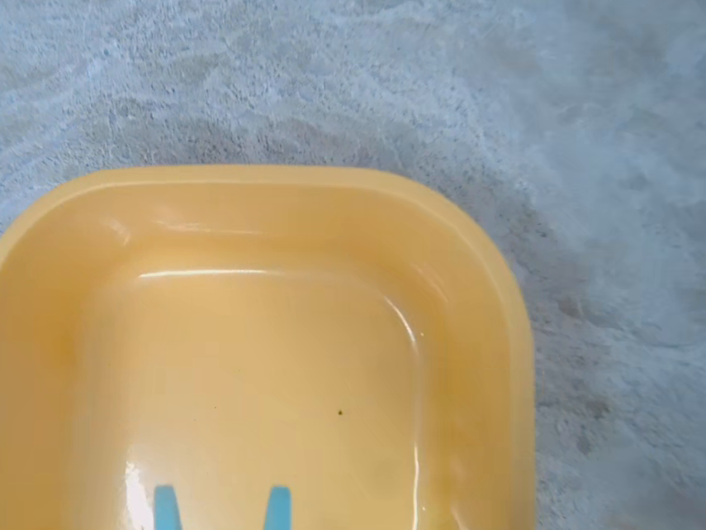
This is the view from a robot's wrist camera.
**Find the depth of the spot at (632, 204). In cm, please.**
24.1 cm

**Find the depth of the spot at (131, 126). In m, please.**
0.239 m

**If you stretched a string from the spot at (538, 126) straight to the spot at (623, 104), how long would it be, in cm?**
3.1 cm

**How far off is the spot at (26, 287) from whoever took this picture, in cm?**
17.3 cm

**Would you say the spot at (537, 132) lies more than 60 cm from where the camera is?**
nope

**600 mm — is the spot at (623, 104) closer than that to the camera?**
yep

